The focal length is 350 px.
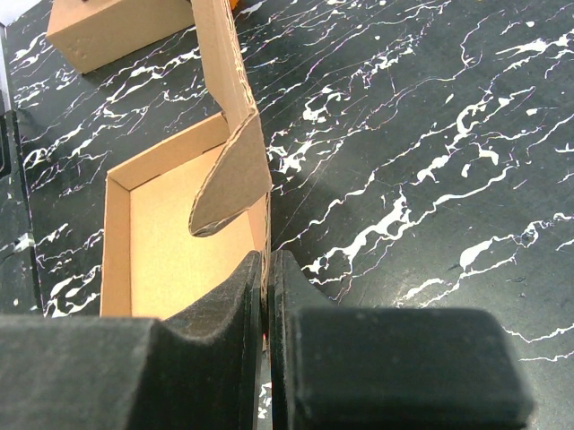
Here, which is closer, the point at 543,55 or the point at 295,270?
the point at 295,270

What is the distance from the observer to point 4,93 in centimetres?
52.7

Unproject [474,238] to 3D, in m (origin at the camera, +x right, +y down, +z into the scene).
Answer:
(0.128, 0.014, 0.239)

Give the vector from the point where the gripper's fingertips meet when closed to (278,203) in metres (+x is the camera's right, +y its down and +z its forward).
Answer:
(0.000, -0.029, 0.149)

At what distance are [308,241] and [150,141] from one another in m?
0.22

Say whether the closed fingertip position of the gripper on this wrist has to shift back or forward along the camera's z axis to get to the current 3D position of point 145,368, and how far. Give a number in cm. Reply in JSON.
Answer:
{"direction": "back", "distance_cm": 11.3}

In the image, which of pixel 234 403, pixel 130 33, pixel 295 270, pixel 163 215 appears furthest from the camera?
pixel 130 33

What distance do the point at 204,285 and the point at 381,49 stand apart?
0.878ft

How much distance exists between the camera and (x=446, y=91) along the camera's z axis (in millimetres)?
291

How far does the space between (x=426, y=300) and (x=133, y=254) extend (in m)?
0.24

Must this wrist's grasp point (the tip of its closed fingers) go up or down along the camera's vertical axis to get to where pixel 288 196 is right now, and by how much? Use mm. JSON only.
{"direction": "up", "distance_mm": 35}

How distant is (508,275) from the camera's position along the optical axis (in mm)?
224

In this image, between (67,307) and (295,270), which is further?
(67,307)

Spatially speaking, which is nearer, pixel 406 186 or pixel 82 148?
pixel 406 186

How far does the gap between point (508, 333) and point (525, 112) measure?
294 mm

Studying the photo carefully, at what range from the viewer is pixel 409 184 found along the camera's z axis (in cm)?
26.9

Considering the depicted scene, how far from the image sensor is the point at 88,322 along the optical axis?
34 millimetres

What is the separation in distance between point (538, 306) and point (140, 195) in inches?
13.06

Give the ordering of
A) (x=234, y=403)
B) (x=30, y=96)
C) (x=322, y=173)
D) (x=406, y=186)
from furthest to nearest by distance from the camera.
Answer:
1. (x=30, y=96)
2. (x=322, y=173)
3. (x=406, y=186)
4. (x=234, y=403)

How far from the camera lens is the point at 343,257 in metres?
0.26

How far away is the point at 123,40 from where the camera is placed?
17.46 inches

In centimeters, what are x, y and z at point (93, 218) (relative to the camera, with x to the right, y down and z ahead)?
(-20.0, 0.0, 36.1)

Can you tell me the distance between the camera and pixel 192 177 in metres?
0.33

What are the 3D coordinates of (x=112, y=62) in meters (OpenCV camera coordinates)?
(-0.234, -0.209, 0.468)

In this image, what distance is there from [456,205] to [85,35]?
1.519 ft

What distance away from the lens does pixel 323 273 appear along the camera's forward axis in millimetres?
262

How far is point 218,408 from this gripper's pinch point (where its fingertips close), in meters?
0.09
